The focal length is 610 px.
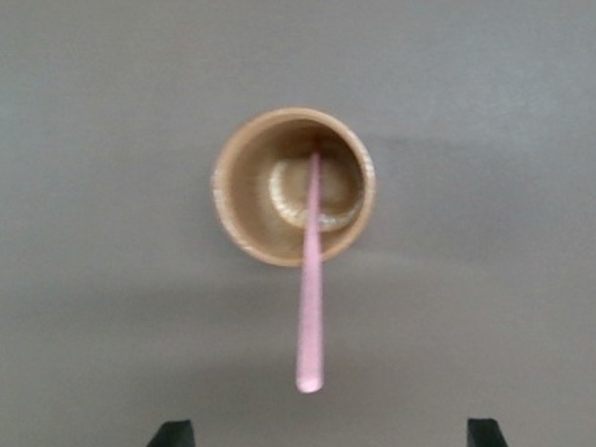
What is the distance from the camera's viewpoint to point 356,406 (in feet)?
1.440

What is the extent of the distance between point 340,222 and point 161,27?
18.6 cm

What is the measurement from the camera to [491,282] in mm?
418

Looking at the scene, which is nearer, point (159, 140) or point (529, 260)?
point (529, 260)

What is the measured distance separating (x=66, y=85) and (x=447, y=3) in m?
0.274

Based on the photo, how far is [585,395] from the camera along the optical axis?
16.29 inches

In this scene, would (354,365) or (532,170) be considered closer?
(532,170)

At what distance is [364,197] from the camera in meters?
0.325

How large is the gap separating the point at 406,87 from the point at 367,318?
16.5cm

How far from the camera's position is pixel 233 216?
0.319 metres

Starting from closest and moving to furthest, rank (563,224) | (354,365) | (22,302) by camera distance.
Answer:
(563,224) < (354,365) < (22,302)

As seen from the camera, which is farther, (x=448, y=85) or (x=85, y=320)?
(x=85, y=320)

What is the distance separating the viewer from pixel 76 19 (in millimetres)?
448

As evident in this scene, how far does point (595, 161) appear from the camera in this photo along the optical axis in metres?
0.402

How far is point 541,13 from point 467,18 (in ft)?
0.167

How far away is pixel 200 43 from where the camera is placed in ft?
1.432

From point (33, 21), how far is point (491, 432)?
434mm

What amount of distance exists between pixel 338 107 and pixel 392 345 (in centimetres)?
17.3

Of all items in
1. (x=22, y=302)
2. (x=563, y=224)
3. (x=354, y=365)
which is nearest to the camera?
(x=563, y=224)

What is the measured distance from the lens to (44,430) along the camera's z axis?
0.474m

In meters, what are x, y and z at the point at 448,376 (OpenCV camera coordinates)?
(0.108, 0.110, 0.427)

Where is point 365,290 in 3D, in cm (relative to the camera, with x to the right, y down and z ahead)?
(4.9, 4.8, 43.2)

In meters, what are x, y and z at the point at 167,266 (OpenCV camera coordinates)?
(-0.092, 0.031, 0.451)
